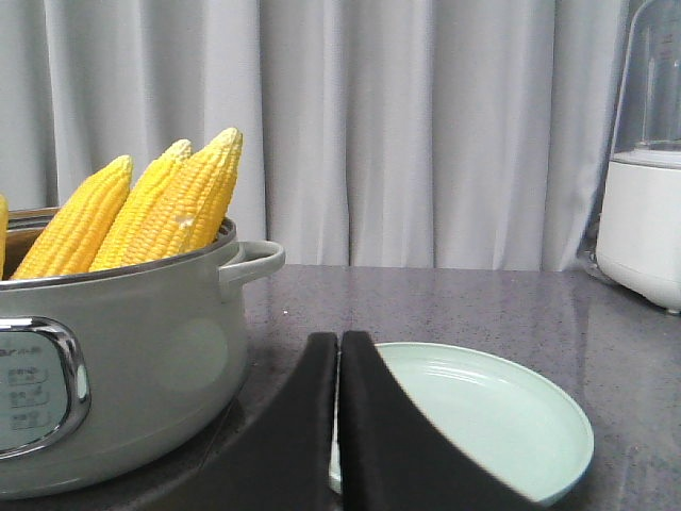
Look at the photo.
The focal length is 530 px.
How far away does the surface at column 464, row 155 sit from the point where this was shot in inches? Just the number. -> 30.6
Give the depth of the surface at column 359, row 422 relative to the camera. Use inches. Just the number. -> 3.2
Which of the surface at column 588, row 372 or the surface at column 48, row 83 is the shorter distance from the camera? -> surface at column 588, row 372
